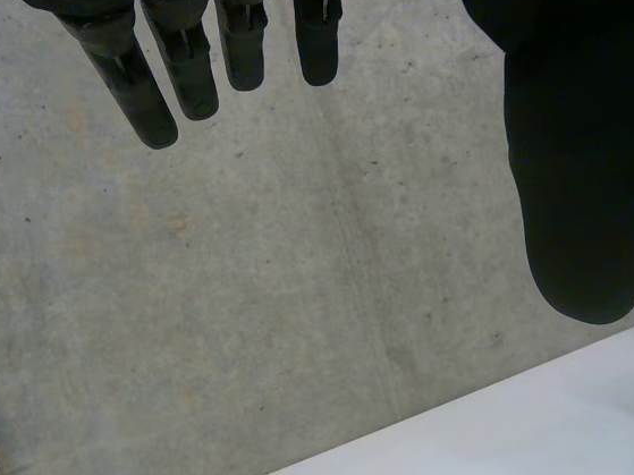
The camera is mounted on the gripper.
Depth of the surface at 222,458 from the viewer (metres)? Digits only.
0.674
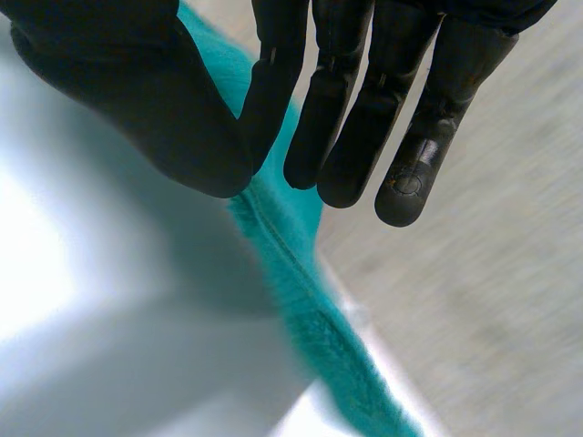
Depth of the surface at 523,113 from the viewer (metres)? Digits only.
0.508
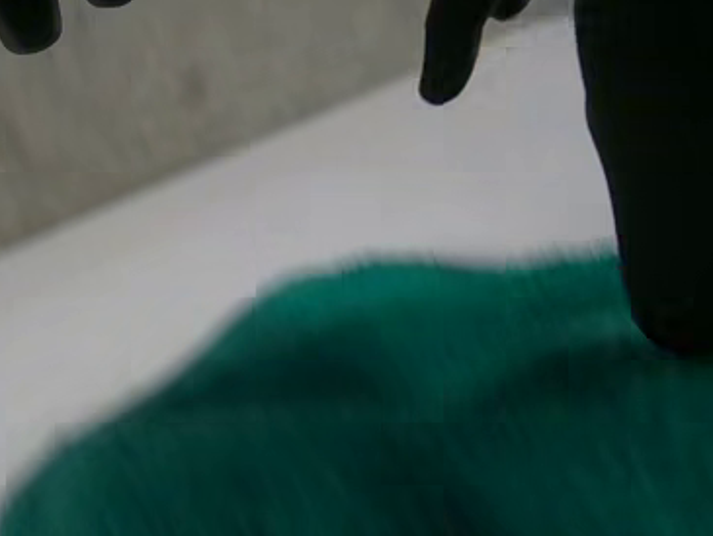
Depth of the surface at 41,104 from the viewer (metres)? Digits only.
0.598
